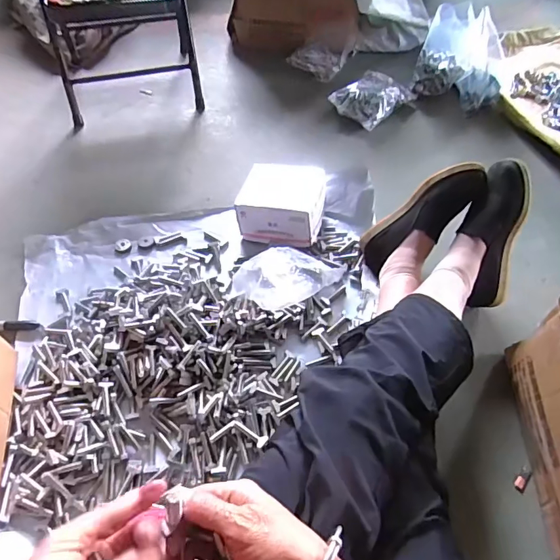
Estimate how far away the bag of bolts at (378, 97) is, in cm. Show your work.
Opposite edges: (328, 99), (416, 96)
Real size ≈ 22.2 cm
Size in the image = √((416 - 328)² + (99 - 96)²) = 88 px
Focal length ≈ 450 px
Distance from the camera = focal length × real size / size in the image = 450 × 22.2 / 88 = 113.5 cm
